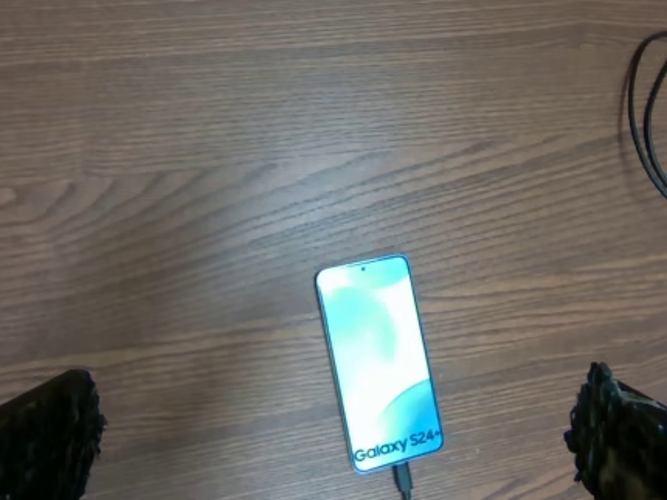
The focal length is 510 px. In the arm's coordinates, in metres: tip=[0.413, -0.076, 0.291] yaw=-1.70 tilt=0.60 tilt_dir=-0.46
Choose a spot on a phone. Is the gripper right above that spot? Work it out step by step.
Phone: pixel (377, 345)
Going straight down, the gripper lands at: (258, 305)
Error right in the image: about 0.092 m
Error up in the image: about -0.030 m
Image right, in the arm's axes = (cos(yaw), sin(yaw)) = (cos(-1.70), sin(-1.70)) = (-0.129, -0.992)
Image up, in the arm's axes = (-sin(yaw), cos(yaw)) = (0.992, -0.129)
Move = error right * image right + error up * image up = 0.092 * (-0.129, -0.992) + (-0.030) * (0.992, -0.129) = (-0.042, -0.087) m
Goal = tip + move = (0.413, -0.076) + (-0.042, -0.087) = (0.371, -0.163) m
Distance to move = sqrt((-0.042)^2 + (-0.087)^2) = 0.097 m
Lined up (within 0.02 m)? 0.097 >= 0.02, so no
